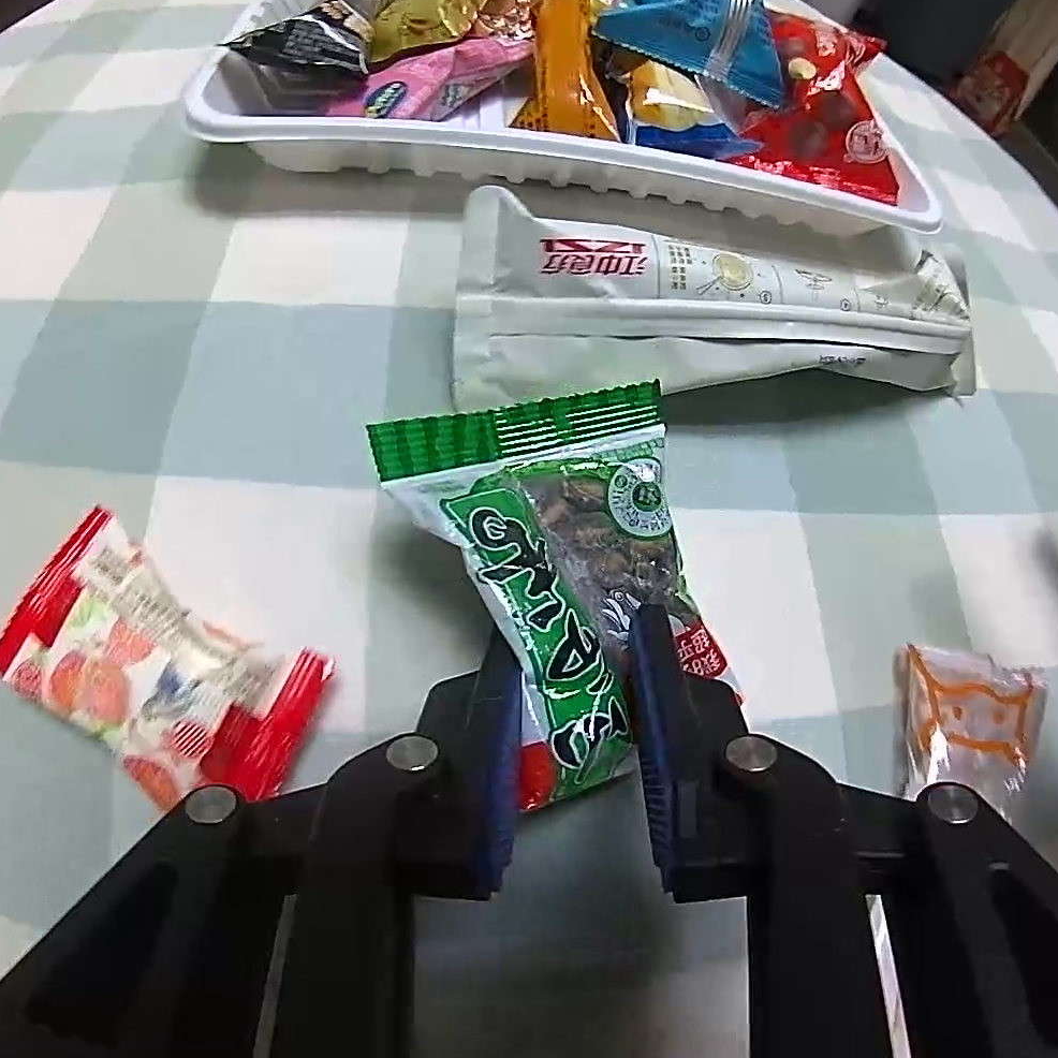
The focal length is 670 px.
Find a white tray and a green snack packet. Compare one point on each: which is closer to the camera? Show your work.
White tray: pixel (471, 145), depth ≈ 17.4 cm
Green snack packet: pixel (471, 480), depth ≈ 11.0 cm
Compare the depths: 11.0 < 17.4
Closer: green snack packet
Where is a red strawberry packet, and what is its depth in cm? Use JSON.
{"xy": [96, 644], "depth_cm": 10.0}
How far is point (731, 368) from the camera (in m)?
0.157
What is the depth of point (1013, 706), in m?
0.136
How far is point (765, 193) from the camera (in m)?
0.199
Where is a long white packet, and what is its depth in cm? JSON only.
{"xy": [560, 305], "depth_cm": 15.0}
